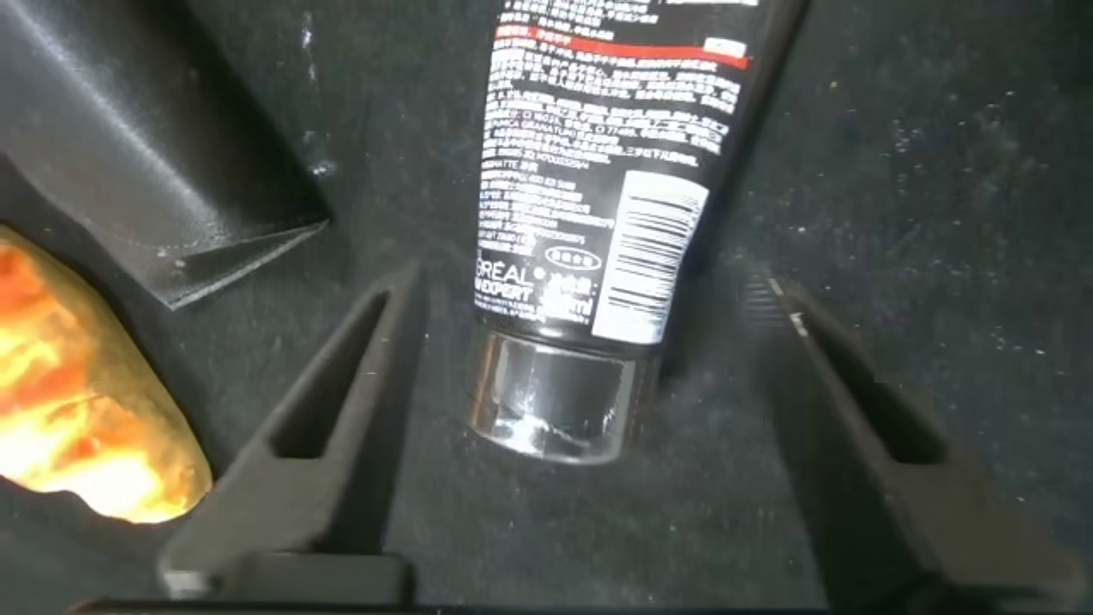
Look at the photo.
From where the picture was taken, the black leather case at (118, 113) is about 13.4 cm away.
